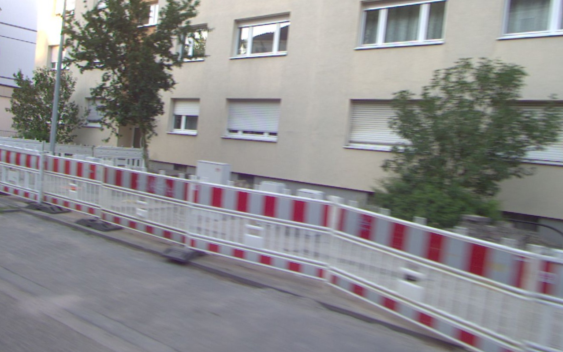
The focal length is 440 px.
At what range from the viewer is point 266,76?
47.9ft

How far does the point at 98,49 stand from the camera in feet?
41.7

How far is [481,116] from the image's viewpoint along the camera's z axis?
9647 mm

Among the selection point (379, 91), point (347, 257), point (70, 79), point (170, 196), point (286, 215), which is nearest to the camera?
point (286, 215)

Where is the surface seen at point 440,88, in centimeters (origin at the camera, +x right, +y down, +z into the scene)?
(361, -190, 998)

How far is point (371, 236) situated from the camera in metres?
4.61

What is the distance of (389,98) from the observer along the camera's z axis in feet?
39.6

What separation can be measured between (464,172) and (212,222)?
567 cm

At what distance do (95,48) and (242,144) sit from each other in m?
5.46

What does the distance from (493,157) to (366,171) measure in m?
4.20

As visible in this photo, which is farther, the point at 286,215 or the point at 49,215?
the point at 49,215

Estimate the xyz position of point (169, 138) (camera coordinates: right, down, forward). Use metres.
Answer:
(-4.53, -1.45, 17.36)

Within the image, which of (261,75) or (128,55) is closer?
(128,55)

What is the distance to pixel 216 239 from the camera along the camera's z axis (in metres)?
7.02

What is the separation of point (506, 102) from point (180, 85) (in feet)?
39.3

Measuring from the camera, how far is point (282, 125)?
14133 mm

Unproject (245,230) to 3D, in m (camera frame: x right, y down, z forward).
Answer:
(-0.73, 1.05, 8.71)

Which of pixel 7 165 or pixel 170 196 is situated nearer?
pixel 170 196

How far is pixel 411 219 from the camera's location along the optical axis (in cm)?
823

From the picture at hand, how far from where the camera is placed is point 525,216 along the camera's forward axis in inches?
408

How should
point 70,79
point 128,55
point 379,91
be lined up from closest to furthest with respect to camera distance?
point 379,91
point 128,55
point 70,79

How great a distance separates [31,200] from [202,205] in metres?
4.69

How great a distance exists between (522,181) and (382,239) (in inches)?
287
